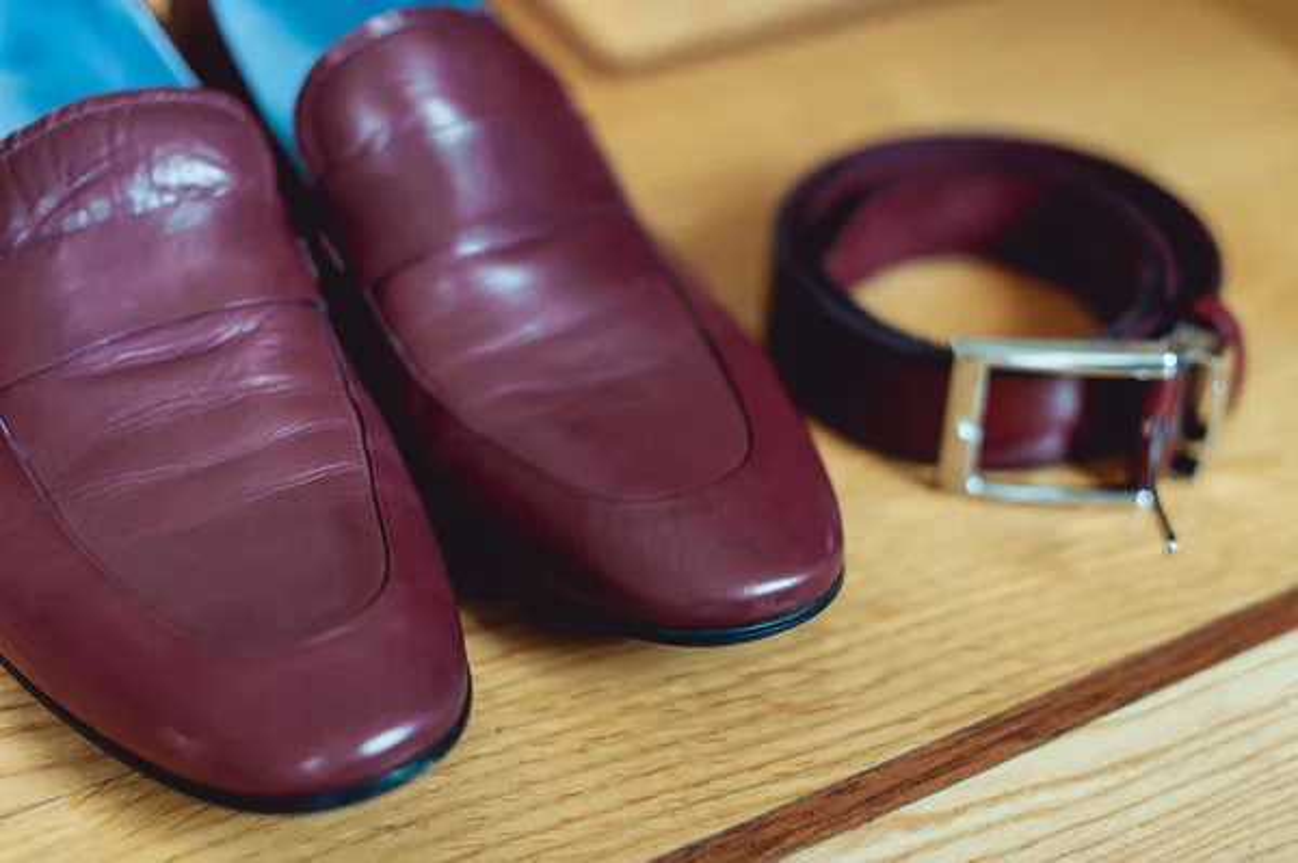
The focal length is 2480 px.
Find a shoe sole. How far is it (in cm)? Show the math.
Location: (723, 632)
Edges: (585, 613), (833, 600)
Apparent size = sqrt((833 - 585)^2 + (613 - 600)^2) = 248 px
Real size: about 4.4 cm
Depth = focal length * real size / apparent size = 2480 * 4.4 / 248 = 44.0 cm
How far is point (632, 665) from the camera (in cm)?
46.3
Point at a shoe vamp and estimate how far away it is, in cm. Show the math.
Location: (574, 360)
Edges: (401, 273), (747, 450)
Apparent size = sqrt((747 - 401)^2 + (450 - 273)^2) = 389 px
Real size: about 7.3 cm
Depth = focal length * real size / apparent size = 2480 * 7.3 / 389 = 46.5 cm
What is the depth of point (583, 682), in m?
0.460
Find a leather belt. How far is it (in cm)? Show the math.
Location: (1009, 379)
Edges: (775, 249), (1238, 379)
Apparent size = sqrt((1238 - 775)^2 + (379 - 249)^2) = 481 px
Real size: about 10.0 cm
Depth = focal length * real size / apparent size = 2480 * 10.0 / 481 = 51.6 cm
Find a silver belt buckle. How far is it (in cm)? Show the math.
Location: (1089, 364)
Edges: (944, 429), (1229, 392)
Apparent size = sqrt((1229 - 944)^2 + (429 - 392)^2) = 287 px
Real size: about 5.7 cm
Depth = focal length * real size / apparent size = 2480 * 5.7 / 287 = 49.3 cm
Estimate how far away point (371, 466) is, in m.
0.439
